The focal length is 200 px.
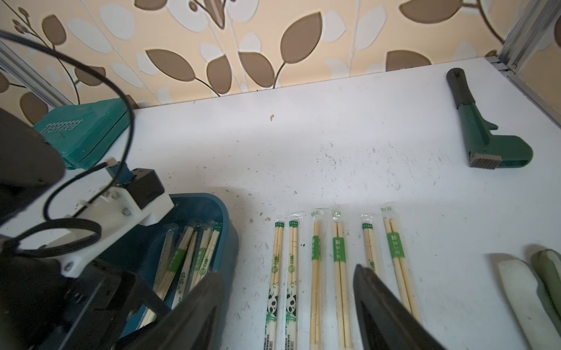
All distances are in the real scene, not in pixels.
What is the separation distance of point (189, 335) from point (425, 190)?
0.973ft

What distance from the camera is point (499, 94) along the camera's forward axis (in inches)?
13.13

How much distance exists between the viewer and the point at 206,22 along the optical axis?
0.425 metres

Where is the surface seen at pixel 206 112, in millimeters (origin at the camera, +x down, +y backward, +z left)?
(-140, -496, 198)

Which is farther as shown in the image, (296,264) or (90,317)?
(296,264)

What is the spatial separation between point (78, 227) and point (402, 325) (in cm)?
20.7

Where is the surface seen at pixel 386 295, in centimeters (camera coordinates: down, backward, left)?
(4.5, -7.5, -3.9)

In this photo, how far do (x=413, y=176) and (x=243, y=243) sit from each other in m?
0.255

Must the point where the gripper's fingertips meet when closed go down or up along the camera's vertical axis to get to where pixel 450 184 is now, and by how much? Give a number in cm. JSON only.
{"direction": "up", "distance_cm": 3.4}

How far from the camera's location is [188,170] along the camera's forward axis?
383 mm

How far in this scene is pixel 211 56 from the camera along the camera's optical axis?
47.6cm

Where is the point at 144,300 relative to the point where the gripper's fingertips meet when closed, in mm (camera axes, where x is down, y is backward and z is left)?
(52, -72, 120)

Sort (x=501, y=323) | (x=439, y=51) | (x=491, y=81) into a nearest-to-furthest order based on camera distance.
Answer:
(x=501, y=323) → (x=491, y=81) → (x=439, y=51)

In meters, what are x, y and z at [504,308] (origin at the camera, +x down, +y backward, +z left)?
(0.120, -0.182, -0.204)

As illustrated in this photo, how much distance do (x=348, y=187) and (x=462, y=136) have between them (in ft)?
0.635

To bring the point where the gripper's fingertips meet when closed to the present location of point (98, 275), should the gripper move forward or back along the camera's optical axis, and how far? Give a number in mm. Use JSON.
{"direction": "forward", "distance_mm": 50}

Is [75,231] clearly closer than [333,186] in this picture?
Yes

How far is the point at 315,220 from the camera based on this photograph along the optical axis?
26.9 cm

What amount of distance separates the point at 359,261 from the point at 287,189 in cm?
13.6

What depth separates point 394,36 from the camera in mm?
413

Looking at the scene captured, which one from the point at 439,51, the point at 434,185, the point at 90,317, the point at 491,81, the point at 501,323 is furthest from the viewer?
the point at 439,51

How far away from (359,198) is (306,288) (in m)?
0.130

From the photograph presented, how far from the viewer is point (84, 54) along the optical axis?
49.6cm

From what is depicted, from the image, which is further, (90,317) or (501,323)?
(501,323)

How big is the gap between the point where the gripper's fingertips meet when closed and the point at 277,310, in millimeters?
153

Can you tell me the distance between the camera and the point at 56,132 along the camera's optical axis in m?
0.467

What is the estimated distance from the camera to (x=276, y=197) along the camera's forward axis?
30.6 cm
